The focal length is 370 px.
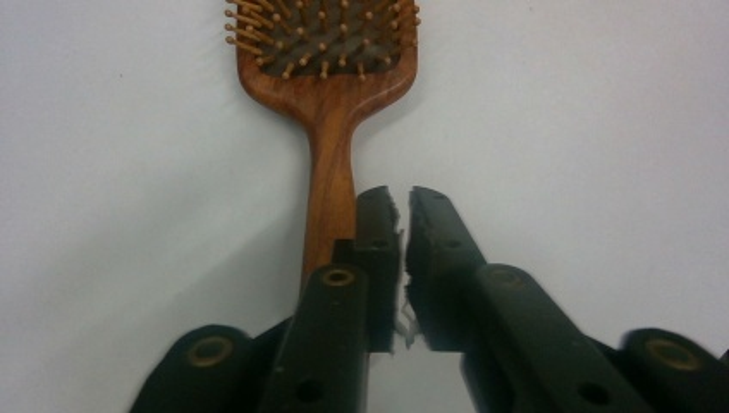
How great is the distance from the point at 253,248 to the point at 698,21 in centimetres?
26.0

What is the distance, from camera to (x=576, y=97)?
18.9cm

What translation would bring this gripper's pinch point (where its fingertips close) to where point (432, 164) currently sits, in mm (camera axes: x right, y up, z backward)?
(23, 28, -67)

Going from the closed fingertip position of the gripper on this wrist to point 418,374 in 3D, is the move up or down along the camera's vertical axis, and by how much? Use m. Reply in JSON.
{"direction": "down", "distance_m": 0.067}

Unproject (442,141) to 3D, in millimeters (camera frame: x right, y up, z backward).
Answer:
(38, 32, -183)

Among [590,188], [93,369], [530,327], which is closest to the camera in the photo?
[530,327]

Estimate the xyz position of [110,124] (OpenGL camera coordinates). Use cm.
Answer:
(-12.2, 4.0, -17.8)

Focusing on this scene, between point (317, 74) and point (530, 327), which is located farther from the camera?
point (317, 74)

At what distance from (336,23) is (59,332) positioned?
183 mm

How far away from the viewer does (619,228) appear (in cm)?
17.9

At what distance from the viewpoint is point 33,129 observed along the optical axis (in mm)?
176

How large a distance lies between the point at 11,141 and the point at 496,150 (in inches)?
9.10

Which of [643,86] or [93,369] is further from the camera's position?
[643,86]

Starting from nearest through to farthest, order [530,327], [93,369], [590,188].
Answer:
[530,327]
[93,369]
[590,188]

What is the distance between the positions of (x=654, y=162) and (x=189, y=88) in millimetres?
233

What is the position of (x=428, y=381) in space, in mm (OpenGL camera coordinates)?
(28, -77, -165)

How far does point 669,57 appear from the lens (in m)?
0.195

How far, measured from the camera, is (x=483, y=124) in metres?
0.185

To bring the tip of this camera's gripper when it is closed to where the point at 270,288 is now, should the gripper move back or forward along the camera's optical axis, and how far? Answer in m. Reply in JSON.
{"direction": "forward", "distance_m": 0.055}

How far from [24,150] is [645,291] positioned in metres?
0.300

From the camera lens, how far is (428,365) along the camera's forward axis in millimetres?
166

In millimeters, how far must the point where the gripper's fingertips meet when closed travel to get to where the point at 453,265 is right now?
41

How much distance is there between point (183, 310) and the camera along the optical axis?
16.5cm

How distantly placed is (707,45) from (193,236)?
27.9cm

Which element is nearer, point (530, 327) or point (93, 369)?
point (530, 327)

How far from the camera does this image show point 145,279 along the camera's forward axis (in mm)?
167

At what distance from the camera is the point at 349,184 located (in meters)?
0.161
